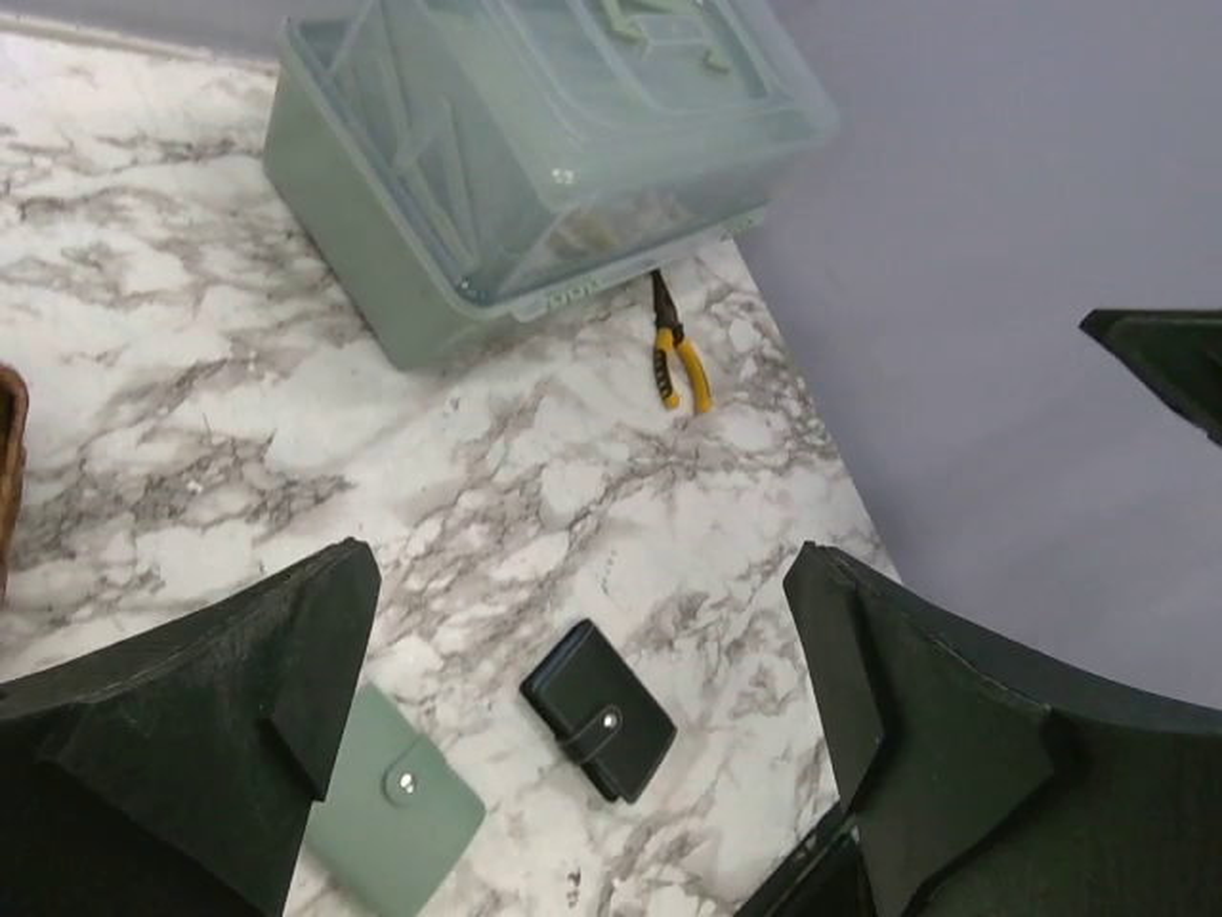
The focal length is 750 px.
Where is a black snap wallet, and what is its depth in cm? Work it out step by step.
Position in the image: (613, 730)
Edge pixels: (551, 652), (650, 776)
Span in the image = sqrt((650 - 551)^2 + (776 - 652)^2) = 159 px
True span: about 10.9 cm
Distance = focal length * true span / span in the image = 750 * 10.9 / 159 = 51.4 cm
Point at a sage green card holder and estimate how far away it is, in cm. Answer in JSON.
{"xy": [401, 816], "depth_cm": 40.1}
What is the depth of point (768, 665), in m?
0.650
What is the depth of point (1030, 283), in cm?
70.9
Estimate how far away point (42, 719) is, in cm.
6.4
